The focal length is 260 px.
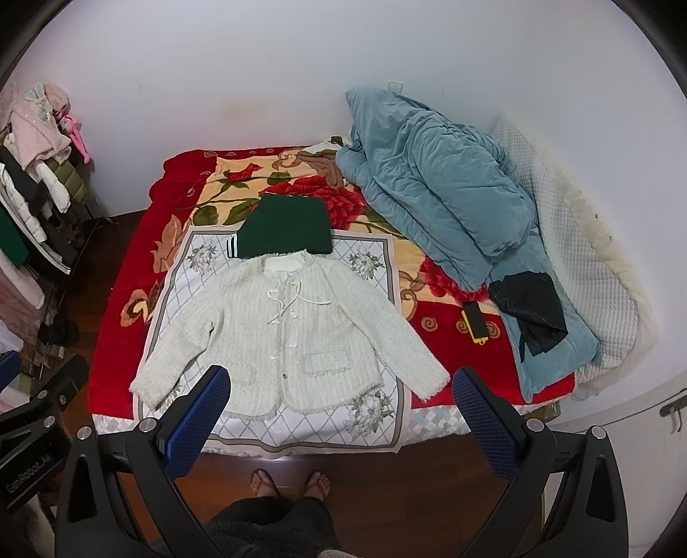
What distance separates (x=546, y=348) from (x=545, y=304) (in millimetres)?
182

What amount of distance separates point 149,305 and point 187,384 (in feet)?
1.123

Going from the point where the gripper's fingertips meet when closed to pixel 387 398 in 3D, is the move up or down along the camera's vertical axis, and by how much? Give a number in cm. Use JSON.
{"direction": "down", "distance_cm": 26.6}

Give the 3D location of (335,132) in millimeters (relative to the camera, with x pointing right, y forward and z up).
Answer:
(-44, 1293, 894)

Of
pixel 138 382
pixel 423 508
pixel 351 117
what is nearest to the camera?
pixel 138 382

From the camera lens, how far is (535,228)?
3.431ft

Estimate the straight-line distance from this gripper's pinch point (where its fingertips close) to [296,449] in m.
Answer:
0.638

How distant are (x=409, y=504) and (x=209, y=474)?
0.884m

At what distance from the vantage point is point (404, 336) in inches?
31.30

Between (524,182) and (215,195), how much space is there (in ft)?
5.164

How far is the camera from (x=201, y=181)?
1.114 metres

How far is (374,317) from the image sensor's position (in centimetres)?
81.9

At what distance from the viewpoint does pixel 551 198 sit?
916 millimetres

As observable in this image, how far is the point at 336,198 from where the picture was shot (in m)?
1.129

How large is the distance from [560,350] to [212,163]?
186.9 centimetres

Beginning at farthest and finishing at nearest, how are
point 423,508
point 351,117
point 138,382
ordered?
1. point 351,117
2. point 423,508
3. point 138,382

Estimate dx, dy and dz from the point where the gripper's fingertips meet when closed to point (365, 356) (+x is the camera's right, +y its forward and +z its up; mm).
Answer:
(63, 621, -158)

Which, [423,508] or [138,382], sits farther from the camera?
[423,508]

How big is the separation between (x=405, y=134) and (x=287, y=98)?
2.149 feet

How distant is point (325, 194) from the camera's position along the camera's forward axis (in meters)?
1.139

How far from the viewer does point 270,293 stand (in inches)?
32.77

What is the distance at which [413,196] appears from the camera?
965 millimetres

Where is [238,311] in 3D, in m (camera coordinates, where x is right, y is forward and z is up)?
(-0.334, 0.784, -0.066)

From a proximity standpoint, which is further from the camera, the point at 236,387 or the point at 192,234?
the point at 192,234

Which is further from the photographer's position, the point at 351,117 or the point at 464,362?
the point at 351,117

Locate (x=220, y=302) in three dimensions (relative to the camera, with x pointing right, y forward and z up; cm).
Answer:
(-40.0, 78.9, -3.9)

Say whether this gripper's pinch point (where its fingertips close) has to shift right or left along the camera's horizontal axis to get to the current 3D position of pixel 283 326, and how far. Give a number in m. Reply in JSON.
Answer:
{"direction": "left", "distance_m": 0.185}
